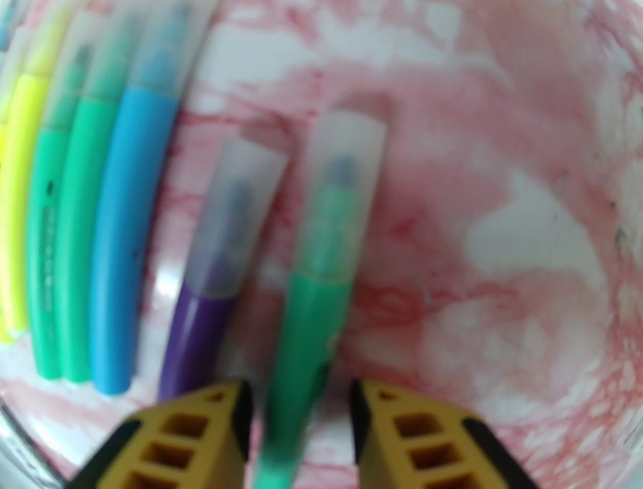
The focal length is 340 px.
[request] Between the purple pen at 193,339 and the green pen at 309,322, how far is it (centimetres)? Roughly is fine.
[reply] 3 cm
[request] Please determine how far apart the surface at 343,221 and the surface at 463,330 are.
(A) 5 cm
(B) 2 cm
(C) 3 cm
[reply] A
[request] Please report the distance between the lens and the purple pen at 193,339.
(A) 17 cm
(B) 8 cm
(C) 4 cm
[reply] B
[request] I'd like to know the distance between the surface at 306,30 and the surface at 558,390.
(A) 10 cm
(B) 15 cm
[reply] B
